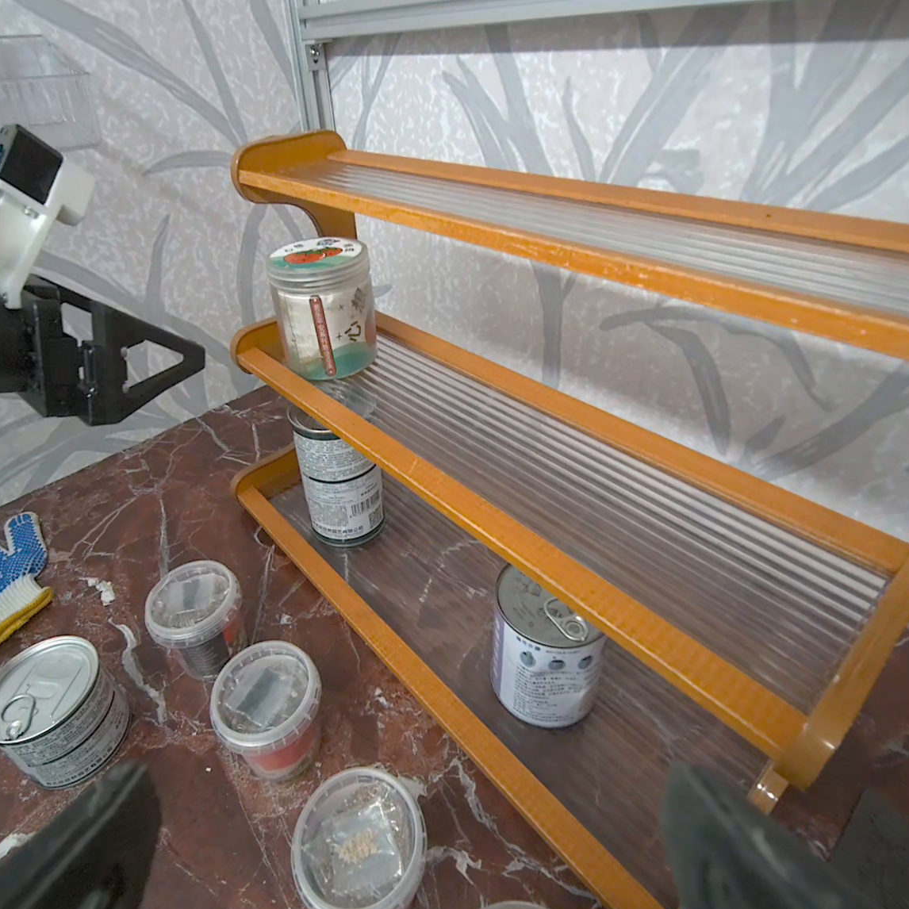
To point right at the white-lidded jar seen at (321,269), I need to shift 69 mm left and 39 mm up.
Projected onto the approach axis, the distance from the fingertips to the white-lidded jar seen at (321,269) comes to 370 mm.
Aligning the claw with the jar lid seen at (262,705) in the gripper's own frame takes 95 mm left and 187 mm down.
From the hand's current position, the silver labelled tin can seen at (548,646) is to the right.
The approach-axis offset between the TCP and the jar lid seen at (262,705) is 184 mm.
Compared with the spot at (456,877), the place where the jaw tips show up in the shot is higher.
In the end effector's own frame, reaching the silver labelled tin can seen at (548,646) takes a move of 81 mm right, 136 mm down and 180 mm forward.
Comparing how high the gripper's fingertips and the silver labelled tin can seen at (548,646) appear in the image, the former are lower.
